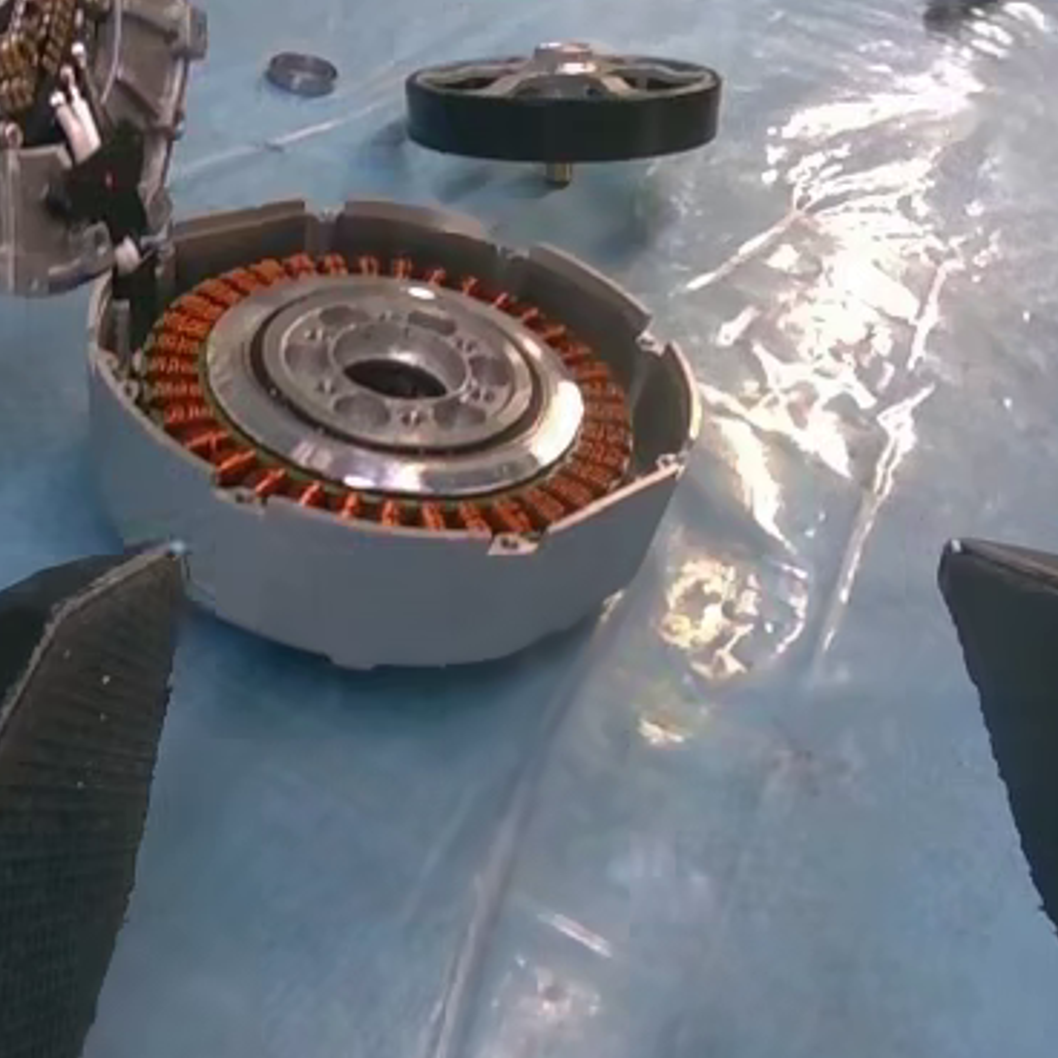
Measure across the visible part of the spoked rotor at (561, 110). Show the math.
Actual size ≈ 7.9 cm
Edge pixels: (406, 110), (717, 110)
Size in pixels = 717 - 406 = 311 px
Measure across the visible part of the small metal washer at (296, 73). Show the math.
Actual size ≈ 2.1 cm
Edge pixels: (266, 66), (336, 83)
Size in pixels = √((336 - 266)² + (83 - 66)²) = 72 px
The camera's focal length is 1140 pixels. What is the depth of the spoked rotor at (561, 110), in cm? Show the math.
Distance from the camera = focal length · actual size / size in pixels = 1140 · 7.9 / 311 = 29.0 cm
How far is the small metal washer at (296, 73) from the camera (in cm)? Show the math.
Distance from the camera = focal length · actual size / size in pixels = 1140 · 2.1 / 72 = 33.2 cm
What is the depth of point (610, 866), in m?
0.155
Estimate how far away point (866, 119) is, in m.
0.410
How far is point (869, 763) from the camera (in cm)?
17.9
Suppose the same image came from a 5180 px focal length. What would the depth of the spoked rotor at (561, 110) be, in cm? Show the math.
Distance from the camera = focal length · actual size / size in pixels = 5180 · 7.9 / 311 = 131.6 cm
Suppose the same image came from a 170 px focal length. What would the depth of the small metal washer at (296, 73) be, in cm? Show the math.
Distance from the camera = focal length · actual size / size in pixels = 170 · 2.1 / 72 = 5.0 cm
